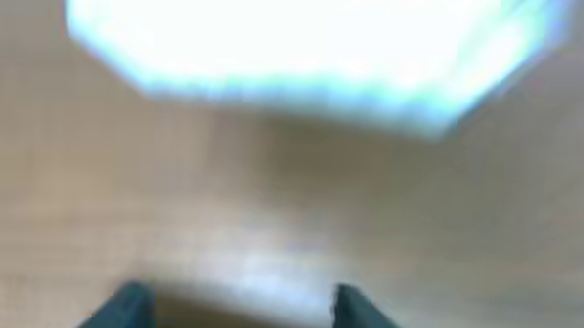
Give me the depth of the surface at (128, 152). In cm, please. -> I'd say 26.5 cm.
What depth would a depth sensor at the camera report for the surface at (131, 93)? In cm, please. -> Around 27.1 cm.
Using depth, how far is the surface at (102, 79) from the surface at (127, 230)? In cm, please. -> Close to 9.9 cm.
